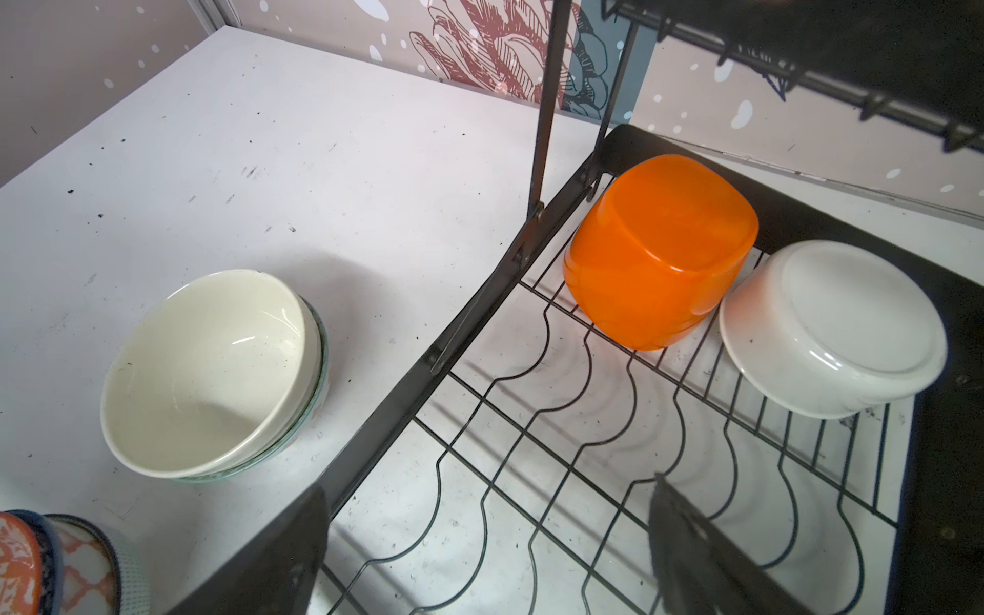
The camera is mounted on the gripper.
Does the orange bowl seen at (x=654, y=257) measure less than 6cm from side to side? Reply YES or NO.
NO
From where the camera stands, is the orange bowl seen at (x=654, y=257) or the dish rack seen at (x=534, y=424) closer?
the orange bowl
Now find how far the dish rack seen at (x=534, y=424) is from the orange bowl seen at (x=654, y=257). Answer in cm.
13.4cm
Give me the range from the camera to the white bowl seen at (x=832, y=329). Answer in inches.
8.1in
